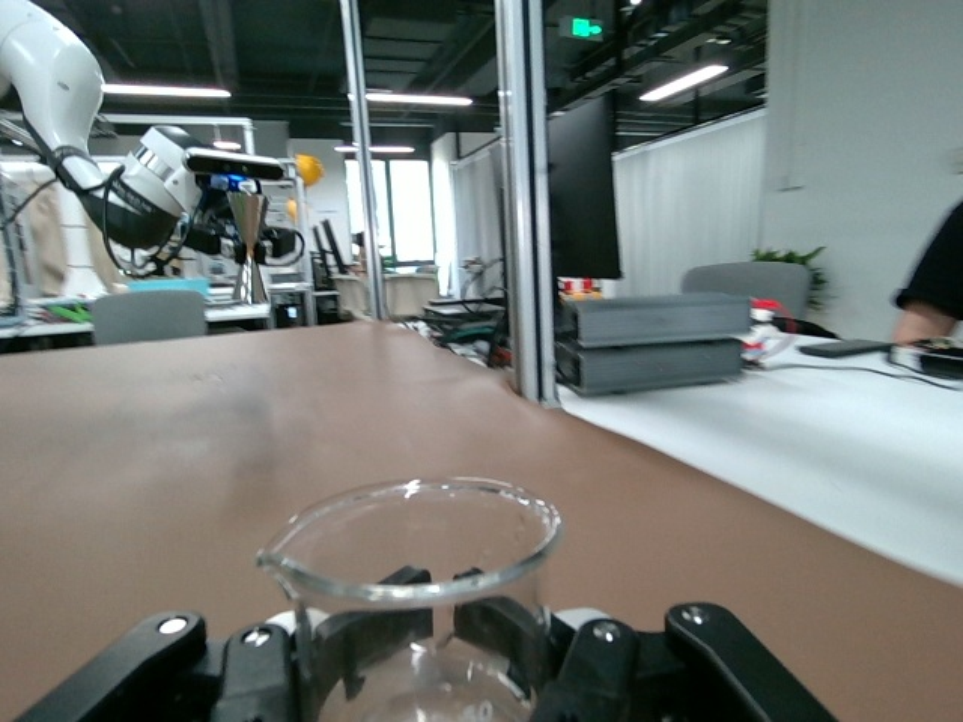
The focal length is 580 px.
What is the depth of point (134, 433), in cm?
68.5
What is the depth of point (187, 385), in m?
0.964
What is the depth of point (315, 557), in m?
0.136
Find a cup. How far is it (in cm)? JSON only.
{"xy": [432, 590], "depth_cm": 10.1}
